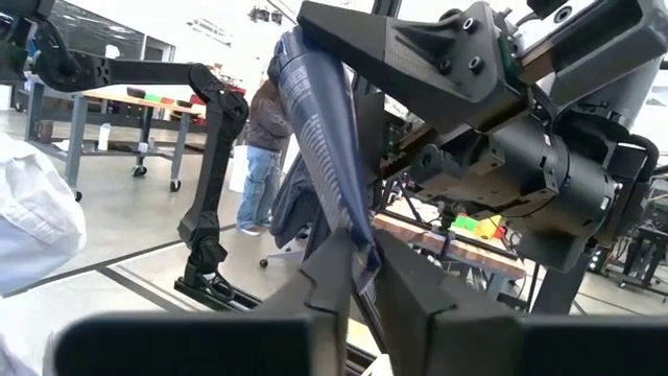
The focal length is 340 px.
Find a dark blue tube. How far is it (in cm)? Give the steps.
Location: (314, 84)
Opposite edges: (305, 159), (357, 141)
Size in pixels = sqrt((357 - 305)**2 + (159 - 141)**2) = 55 px
Actual size ~ 2.1 cm
Distance from the camera = focal length * actual size / size in pixels = 340 * 2.1 / 55 = 13.0 cm
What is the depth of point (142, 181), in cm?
417.7
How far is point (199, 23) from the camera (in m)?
4.865
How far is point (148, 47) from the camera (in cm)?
458.1
